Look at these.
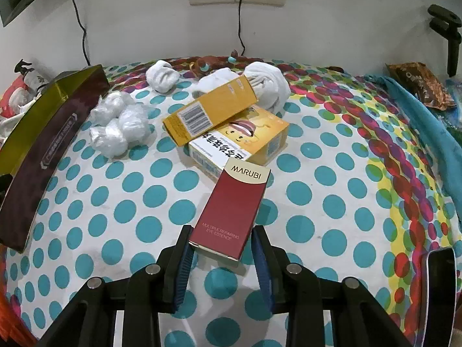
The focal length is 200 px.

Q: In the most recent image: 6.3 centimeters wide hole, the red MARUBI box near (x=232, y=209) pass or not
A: Yes
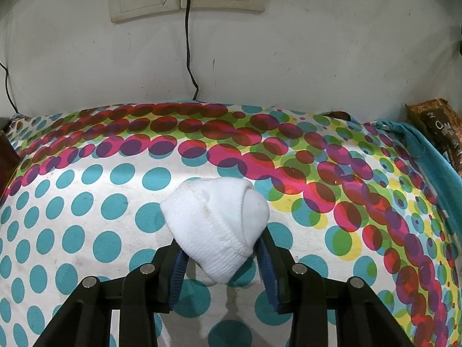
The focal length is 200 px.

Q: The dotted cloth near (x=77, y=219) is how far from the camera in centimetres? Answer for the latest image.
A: 13 centimeters
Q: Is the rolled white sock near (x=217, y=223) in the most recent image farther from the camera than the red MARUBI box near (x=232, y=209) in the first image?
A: No
